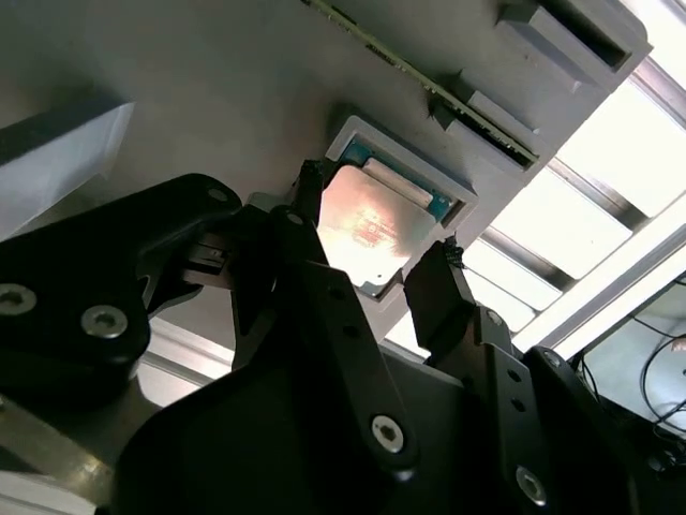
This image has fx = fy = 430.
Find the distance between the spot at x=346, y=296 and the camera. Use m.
~0.09 m
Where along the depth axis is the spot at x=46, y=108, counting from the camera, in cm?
~15 cm
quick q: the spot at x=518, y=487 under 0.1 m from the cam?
Yes
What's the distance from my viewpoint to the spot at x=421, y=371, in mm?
~88 mm
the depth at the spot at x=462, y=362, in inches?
~4 in
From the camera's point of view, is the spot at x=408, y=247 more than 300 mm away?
No
